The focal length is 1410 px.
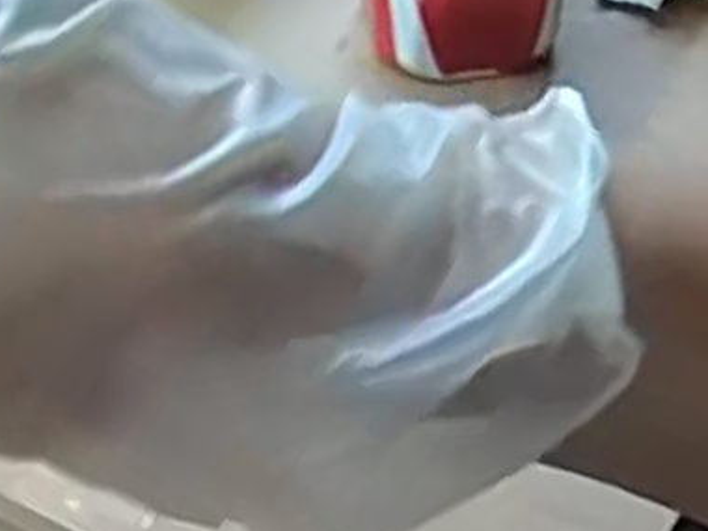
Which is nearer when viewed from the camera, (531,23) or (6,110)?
(6,110)

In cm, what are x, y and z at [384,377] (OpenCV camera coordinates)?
(0.3, 1.2, 15.8)

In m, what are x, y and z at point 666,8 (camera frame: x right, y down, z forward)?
(0.110, -0.091, 0.501)

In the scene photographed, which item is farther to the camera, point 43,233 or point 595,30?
point 595,30

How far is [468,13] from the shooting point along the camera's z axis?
0.463 m

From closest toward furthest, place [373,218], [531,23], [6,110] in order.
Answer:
[6,110], [373,218], [531,23]

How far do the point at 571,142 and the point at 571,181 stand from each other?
0.034 ft

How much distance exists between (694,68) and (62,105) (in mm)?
383

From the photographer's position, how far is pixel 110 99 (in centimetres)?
14.4

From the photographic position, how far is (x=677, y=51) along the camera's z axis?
19.51 inches

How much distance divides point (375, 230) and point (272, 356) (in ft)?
0.064

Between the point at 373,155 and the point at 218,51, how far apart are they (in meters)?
0.021

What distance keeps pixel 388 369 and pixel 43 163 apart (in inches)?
1.80

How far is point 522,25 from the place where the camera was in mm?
471

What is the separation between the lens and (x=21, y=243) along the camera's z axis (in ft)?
0.447

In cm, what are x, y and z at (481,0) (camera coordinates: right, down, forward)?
(4.1, -8.6, 45.9)

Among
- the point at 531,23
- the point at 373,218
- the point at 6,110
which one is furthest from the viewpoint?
the point at 531,23

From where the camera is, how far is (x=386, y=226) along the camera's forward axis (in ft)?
0.529

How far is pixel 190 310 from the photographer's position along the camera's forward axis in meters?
0.146

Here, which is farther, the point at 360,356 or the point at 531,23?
the point at 531,23

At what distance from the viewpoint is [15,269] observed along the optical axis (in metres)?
0.136

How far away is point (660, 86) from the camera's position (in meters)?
0.486
